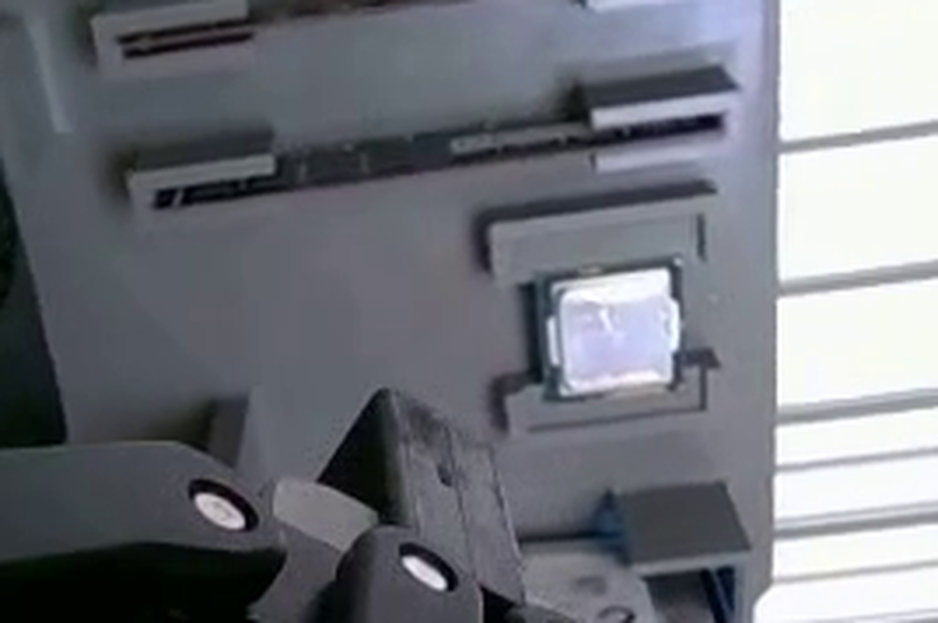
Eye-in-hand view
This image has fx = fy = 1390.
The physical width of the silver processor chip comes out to 1.3 in.
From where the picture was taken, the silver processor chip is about 14.0 in away.
